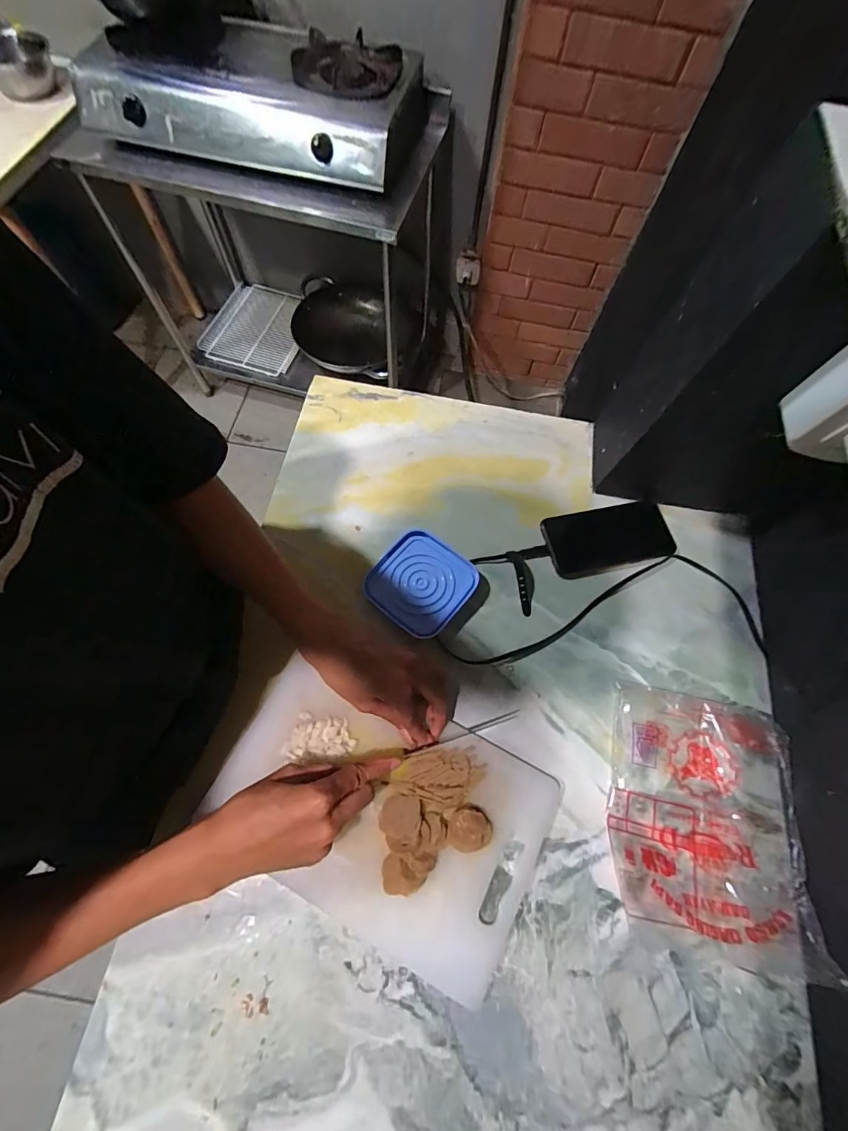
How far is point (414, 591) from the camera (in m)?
0.471
